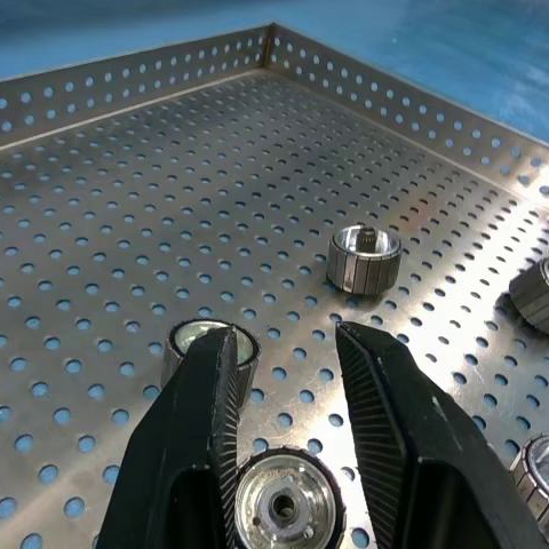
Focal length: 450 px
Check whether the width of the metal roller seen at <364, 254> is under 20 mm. no
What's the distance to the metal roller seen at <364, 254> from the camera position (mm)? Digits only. 223
